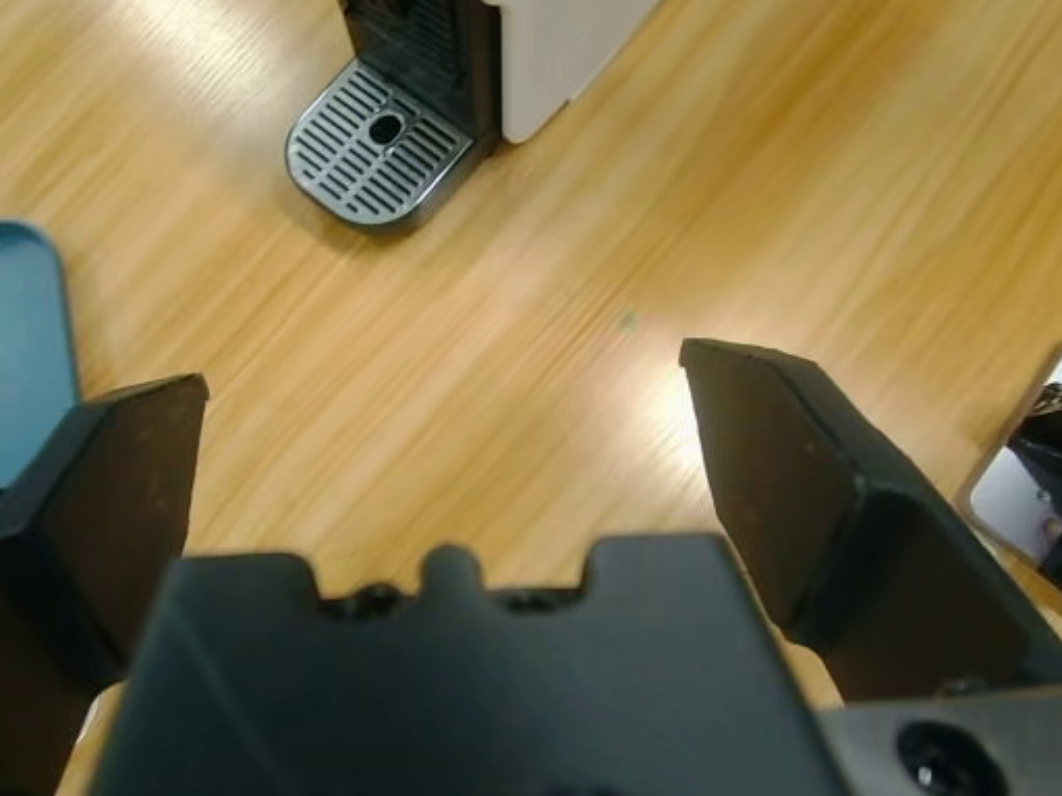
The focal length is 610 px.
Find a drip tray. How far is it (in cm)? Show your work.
Pixel: (372, 152)
Endpoints: (333, 213), (413, 100)
Apparent size = √((413 - 333)² + (213 - 100)²) = 138 px
Real size ≈ 7.4 cm
Depth = focal length · real size / apparent size = 610 · 7.4 / 138 = 32.7 cm
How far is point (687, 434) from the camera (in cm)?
30.0
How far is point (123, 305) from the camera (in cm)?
34.0
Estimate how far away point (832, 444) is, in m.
0.078
